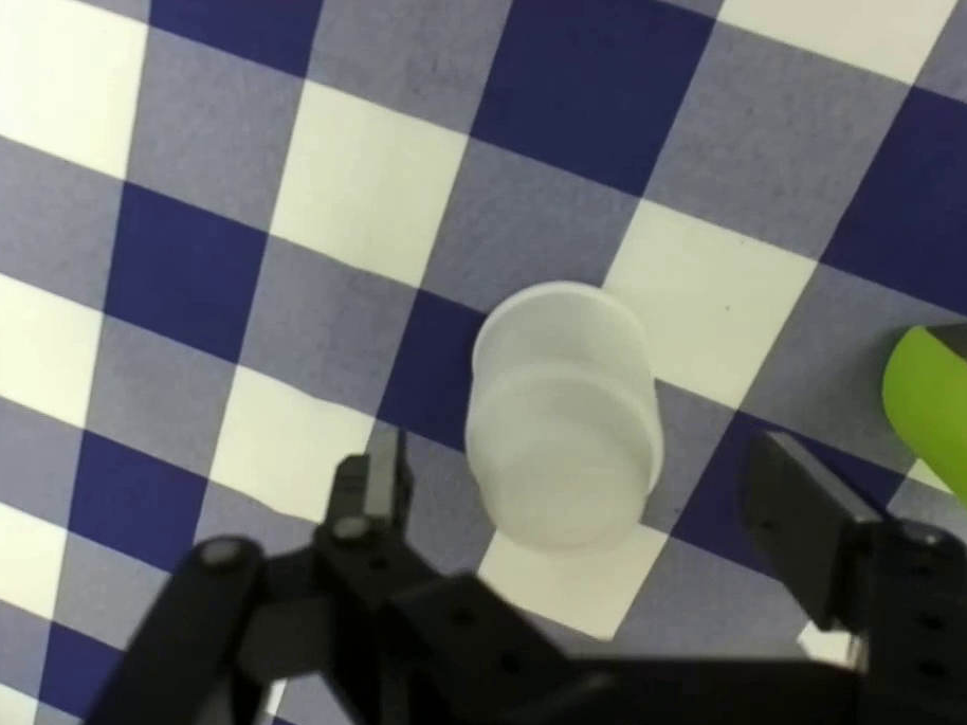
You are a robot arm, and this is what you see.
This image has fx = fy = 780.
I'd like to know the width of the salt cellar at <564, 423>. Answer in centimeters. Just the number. 3.7
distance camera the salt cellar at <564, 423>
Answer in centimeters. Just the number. 13.9
